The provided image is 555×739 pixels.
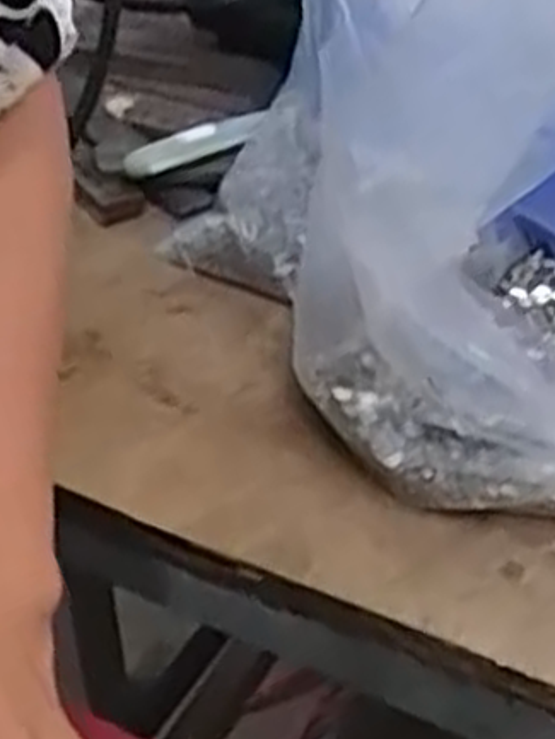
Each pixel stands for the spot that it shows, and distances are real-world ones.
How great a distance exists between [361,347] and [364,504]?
51 millimetres

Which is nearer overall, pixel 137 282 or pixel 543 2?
pixel 543 2

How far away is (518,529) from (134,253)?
0.186 m

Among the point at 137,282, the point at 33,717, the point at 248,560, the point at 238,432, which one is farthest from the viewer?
the point at 137,282

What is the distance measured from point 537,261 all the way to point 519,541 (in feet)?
0.383

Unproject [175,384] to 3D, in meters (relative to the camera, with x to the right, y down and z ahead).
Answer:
(-0.034, 0.005, 0.427)

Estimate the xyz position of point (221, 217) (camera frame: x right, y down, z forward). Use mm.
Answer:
(-20, -56, 470)

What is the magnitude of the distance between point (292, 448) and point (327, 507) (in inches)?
1.18

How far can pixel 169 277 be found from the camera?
474 millimetres

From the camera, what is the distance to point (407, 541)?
0.377 m

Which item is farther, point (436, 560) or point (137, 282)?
point (137, 282)

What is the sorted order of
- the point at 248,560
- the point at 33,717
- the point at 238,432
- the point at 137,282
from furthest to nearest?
the point at 137,282 → the point at 238,432 → the point at 248,560 → the point at 33,717

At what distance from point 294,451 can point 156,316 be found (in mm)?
87

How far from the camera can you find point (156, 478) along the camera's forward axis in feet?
1.270

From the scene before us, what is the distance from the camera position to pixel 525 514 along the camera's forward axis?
38.6 centimetres

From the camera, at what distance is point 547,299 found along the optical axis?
0.437 m

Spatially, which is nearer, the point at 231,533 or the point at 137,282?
the point at 231,533

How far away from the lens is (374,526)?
37.8 centimetres

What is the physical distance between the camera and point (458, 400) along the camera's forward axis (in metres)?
0.371

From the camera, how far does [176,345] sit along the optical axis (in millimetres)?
447

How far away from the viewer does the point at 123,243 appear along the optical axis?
0.484 m

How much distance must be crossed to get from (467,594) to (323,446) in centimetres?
7.2

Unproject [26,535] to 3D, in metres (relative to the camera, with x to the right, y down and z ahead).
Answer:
(-0.059, 0.040, 0.304)
